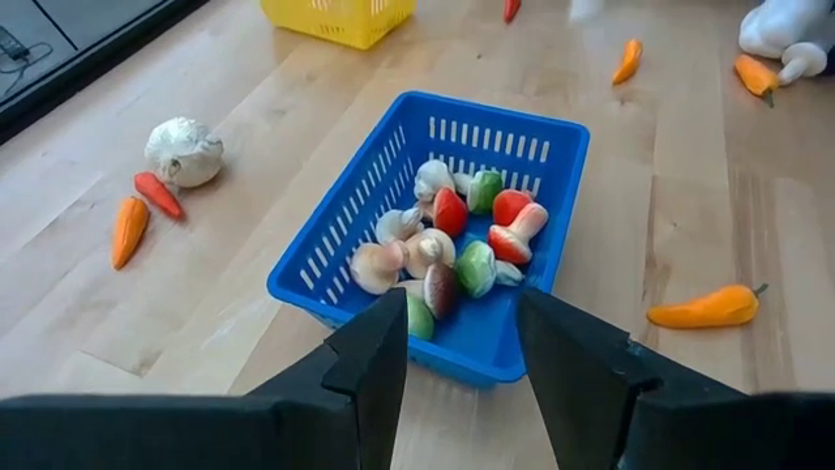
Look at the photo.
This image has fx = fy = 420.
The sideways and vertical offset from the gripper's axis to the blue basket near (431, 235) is 0.005 meters to the left and 0.022 meters down.
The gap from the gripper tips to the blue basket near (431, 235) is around 0.124 meters.
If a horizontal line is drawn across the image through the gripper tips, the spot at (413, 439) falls below it.
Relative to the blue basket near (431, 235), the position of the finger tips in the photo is lower.
